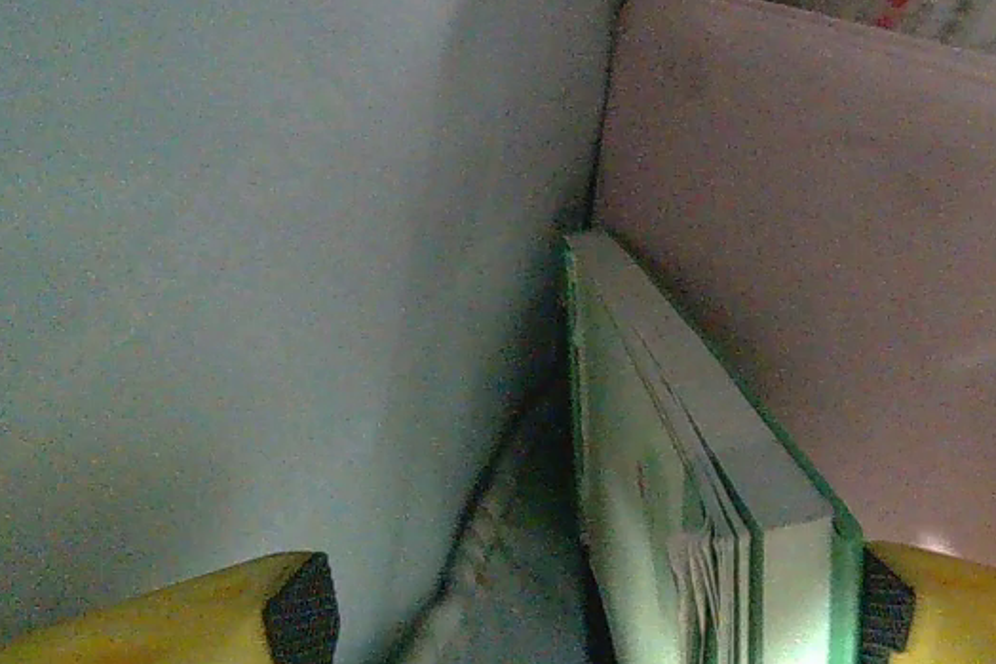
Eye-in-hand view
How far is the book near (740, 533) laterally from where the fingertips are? Right 0.02 metres
